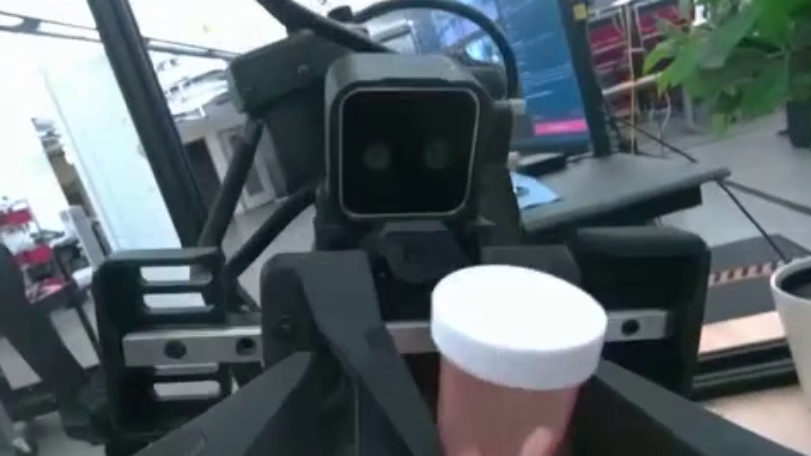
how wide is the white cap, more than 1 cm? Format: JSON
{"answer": true}
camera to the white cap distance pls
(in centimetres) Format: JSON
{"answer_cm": 8.0}
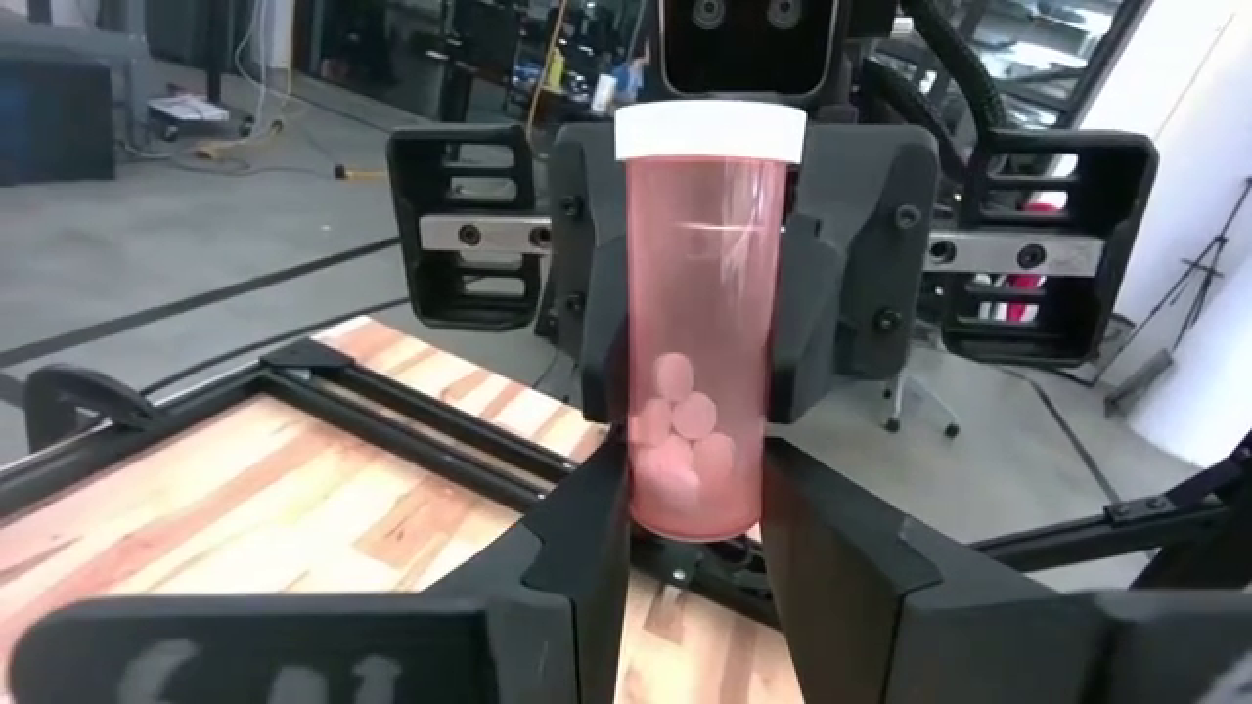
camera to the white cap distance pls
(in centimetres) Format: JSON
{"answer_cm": 8.7}
